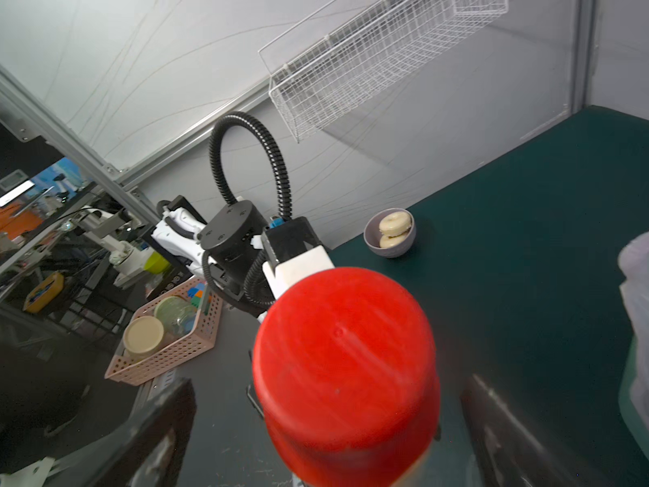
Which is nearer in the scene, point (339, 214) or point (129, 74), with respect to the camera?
point (129, 74)

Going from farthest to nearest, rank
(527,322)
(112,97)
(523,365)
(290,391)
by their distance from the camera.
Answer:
(112,97) → (527,322) → (523,365) → (290,391)

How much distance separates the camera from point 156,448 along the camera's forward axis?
0.080 m

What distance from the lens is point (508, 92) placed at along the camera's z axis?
0.622m

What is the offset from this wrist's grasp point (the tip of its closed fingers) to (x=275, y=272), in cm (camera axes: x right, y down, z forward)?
(-3.7, -2.9, 10.3)

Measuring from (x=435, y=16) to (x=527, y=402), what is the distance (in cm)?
62.3

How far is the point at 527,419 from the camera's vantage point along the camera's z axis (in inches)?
2.90

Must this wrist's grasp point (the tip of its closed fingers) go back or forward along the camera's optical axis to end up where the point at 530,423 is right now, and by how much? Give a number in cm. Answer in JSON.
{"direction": "back", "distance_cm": 2.3}

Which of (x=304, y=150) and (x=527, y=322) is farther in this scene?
(x=304, y=150)

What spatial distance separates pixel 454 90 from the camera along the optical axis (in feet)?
1.992

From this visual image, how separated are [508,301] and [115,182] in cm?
79.5

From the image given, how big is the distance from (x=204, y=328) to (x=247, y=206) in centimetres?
54.3

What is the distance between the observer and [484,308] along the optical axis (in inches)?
18.58

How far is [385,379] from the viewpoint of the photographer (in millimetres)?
85

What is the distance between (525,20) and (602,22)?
15.9cm

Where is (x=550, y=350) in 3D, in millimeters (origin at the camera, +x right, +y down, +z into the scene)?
(324, 143, 393)

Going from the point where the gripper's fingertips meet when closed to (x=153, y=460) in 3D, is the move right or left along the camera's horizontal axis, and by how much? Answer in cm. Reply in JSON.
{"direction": "left", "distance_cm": 5.0}

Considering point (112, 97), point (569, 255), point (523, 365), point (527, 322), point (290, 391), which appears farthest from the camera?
point (112, 97)

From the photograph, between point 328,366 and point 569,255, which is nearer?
point 328,366

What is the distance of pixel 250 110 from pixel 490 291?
572 millimetres

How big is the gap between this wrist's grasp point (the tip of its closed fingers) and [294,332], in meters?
0.022

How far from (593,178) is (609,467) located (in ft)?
1.552

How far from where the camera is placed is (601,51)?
573mm

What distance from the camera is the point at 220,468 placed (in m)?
0.493

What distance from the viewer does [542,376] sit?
380 millimetres

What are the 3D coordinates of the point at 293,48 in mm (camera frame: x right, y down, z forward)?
(-58, -347, 512)

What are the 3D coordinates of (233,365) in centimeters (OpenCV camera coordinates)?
(-20.8, 26.0, 63.0)
